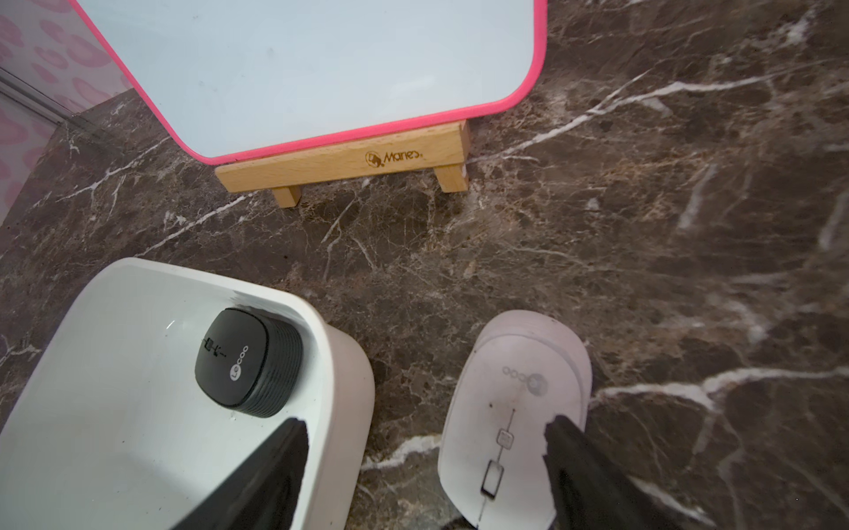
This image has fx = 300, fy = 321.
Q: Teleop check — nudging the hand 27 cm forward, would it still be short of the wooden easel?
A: nope
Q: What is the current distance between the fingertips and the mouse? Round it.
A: about 6 cm
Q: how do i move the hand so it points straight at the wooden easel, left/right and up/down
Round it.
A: 1 cm to the right, 7 cm up
